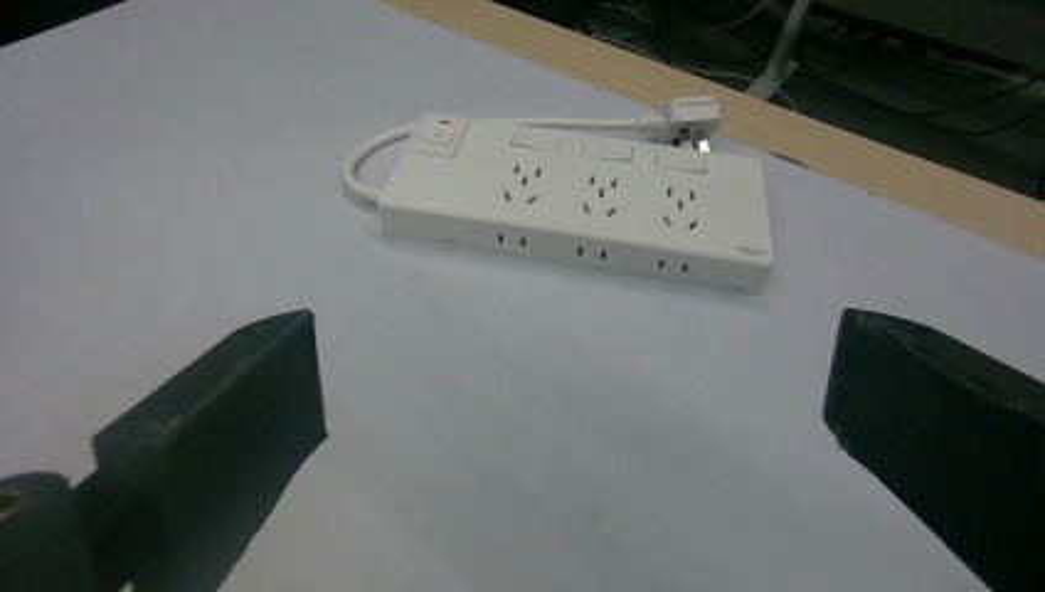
Query: If the camera rolled a full turn around its lens axis, which side of the image would the plug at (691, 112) be on, left or right?
[a] left
[b] right
Result: b
Query: Is the plug less or more of a hazard to an arm working on the right side of the view than to one on the left?
[a] less
[b] more
Result: b
Query: If the photo is revealed on screen with a downward wipe, which of the power strip or the plug shows up first?
[a] the plug
[b] the power strip
Result: a
